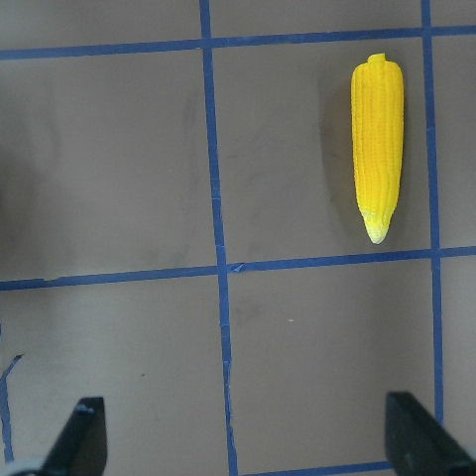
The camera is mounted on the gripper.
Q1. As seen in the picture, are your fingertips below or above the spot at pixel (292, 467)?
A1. above

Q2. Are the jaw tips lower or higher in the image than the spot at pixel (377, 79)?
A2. lower

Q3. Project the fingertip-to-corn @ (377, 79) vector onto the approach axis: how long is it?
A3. approx. 30.6 cm

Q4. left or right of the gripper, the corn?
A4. right

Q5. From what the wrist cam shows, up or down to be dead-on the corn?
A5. up

